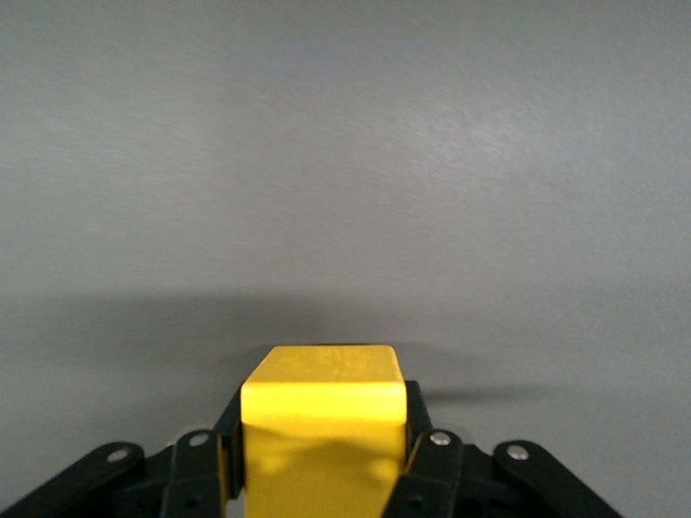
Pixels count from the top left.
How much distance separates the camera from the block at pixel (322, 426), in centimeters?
12.0 cm
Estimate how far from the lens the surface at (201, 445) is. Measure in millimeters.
114 mm
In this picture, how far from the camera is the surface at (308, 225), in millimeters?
185 mm
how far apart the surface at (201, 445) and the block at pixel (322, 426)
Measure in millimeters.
34 mm
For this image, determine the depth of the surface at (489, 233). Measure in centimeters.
18.7 cm
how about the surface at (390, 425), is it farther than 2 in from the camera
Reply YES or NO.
YES
